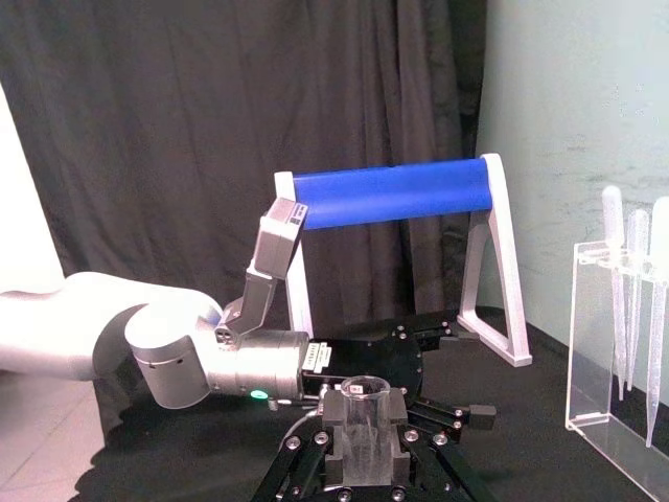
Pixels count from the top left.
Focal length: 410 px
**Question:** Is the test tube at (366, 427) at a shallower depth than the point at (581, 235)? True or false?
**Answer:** True

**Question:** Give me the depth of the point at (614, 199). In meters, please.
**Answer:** 0.34 m, roughly.

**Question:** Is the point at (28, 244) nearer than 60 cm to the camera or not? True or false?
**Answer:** False

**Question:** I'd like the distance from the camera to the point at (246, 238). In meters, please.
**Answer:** Around 1.20 m.

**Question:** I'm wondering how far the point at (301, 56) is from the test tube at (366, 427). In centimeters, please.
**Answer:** It comes to 113 cm.

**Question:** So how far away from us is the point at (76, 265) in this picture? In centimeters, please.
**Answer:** The depth is 127 cm.

